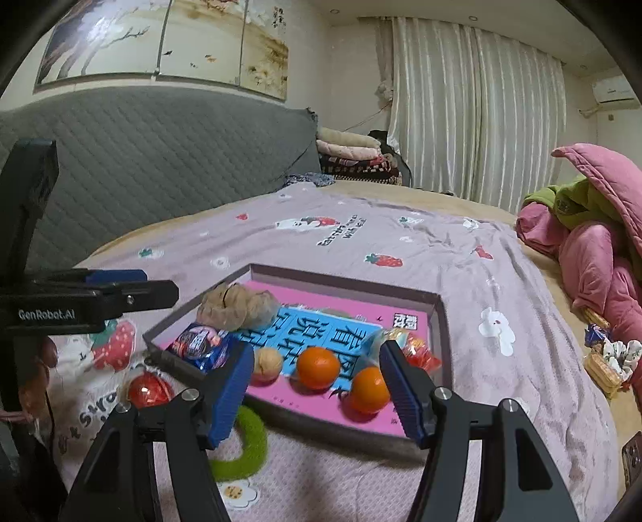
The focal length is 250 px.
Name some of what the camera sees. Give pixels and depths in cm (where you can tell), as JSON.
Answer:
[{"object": "green ring", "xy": [251, 446]}, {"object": "snack packet", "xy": [200, 345], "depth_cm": 21.7}]

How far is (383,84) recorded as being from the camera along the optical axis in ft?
6.54

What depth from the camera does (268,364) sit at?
0.665ft

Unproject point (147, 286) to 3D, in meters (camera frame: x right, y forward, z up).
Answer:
(-0.107, 0.127, -0.004)

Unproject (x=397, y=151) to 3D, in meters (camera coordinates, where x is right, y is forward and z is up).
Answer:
(0.848, 2.286, 1.394)

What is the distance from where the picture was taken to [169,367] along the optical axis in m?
0.21

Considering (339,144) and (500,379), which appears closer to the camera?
(500,379)

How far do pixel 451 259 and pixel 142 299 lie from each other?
0.55 m

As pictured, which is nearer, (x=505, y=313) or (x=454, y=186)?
(x=505, y=313)

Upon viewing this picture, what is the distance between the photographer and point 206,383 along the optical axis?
0.08 metres

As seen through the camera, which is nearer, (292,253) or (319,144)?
(292,253)

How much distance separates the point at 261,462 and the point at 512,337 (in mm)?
342

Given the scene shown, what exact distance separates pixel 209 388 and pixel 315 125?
208.9 centimetres

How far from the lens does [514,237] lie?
64.2 cm

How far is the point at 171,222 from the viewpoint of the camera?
2.335 ft

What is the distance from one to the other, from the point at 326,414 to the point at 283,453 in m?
0.05

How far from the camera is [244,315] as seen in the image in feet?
0.88

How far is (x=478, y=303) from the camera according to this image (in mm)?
338
